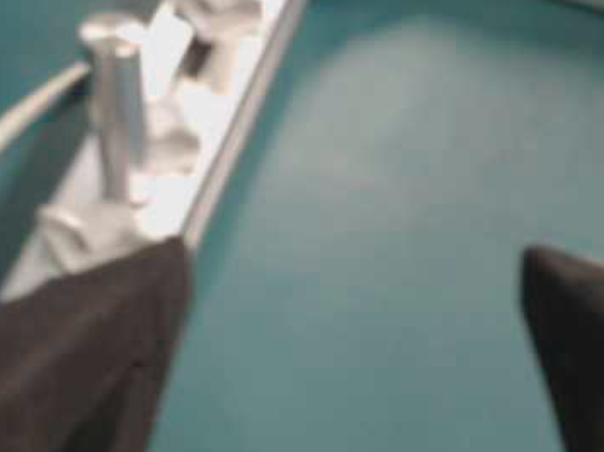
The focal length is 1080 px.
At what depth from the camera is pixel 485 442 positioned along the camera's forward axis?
25.4 cm

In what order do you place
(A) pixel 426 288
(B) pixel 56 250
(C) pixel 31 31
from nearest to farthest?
(B) pixel 56 250 < (A) pixel 426 288 < (C) pixel 31 31

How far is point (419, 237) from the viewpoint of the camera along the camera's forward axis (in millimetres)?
287

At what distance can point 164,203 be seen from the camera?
245 mm

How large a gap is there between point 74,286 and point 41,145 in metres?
0.155

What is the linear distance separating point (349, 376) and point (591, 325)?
0.454ft

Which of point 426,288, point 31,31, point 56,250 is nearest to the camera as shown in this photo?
point 56,250

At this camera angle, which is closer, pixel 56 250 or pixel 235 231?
pixel 56 250

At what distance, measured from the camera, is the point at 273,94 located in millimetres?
309

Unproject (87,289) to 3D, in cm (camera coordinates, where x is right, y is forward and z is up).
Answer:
(-2.7, 13.9, -0.8)

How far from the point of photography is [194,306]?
0.878 feet

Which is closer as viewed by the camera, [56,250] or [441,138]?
[56,250]

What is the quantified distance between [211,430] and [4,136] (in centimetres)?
9.7

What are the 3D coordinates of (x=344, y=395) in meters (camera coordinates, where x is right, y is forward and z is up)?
(0.010, 0.258, -0.040)

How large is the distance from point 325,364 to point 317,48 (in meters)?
0.105

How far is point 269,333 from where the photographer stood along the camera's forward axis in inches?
10.45

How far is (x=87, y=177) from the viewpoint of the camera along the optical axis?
24.4 centimetres

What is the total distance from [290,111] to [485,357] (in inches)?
3.56

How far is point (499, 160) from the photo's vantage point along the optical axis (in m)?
0.305

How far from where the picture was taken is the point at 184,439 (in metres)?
0.247

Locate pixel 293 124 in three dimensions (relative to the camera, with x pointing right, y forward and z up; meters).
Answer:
(-0.002, 0.304, 0.028)

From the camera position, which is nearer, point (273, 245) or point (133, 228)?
point (133, 228)
